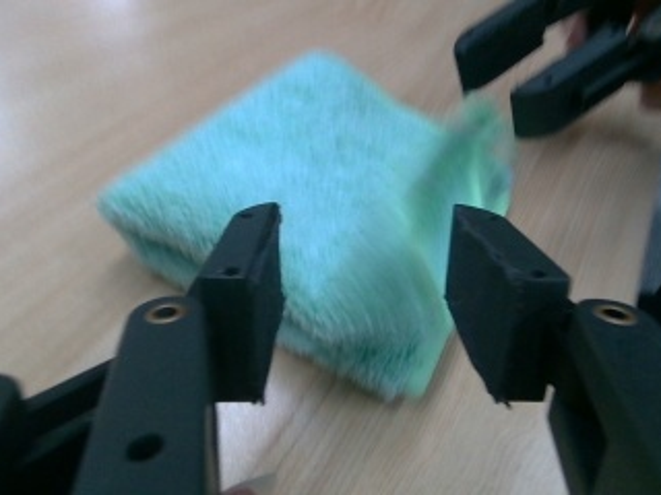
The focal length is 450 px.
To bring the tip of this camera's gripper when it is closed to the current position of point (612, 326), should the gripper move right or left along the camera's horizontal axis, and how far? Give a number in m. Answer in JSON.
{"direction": "right", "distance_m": 0.030}

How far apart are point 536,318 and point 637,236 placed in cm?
17.3

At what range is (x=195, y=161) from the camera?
16.4 centimetres

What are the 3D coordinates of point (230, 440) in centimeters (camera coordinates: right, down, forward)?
(-2.9, 5.7, 13.2)

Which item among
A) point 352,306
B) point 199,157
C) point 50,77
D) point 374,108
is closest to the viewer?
point 352,306

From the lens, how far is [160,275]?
0.536ft

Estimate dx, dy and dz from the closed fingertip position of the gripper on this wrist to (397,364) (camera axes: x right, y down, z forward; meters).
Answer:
(0.010, 0.035, 0.031)

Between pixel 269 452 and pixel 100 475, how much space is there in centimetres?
9.4

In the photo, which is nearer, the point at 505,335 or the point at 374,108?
the point at 505,335

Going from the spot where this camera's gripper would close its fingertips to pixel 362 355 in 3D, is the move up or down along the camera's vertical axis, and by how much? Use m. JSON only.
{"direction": "down", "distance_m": 0.032}

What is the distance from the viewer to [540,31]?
0.621 feet

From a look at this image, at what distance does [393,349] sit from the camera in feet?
0.465

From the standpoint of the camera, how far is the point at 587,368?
0.062 meters

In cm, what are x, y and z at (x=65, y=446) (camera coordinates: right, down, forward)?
(-3.7, 2.8, 6.3)

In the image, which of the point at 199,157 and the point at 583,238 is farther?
the point at 583,238

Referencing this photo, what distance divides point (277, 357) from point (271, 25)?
0.232 m

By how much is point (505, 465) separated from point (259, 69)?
229mm

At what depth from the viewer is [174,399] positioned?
5.5 centimetres

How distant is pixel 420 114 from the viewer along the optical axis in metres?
0.247

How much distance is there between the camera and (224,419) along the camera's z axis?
135 mm

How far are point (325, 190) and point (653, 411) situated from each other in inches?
5.01

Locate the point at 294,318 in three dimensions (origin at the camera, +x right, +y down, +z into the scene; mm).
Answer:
(-11, 22, 140)

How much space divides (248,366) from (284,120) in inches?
5.15

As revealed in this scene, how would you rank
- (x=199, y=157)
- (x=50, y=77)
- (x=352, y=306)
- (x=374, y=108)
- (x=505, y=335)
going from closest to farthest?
1. (x=505, y=335)
2. (x=352, y=306)
3. (x=199, y=157)
4. (x=374, y=108)
5. (x=50, y=77)

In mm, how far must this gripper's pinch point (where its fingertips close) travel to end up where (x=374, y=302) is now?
31

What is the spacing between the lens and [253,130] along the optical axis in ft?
0.591

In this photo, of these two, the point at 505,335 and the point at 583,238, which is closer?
the point at 505,335
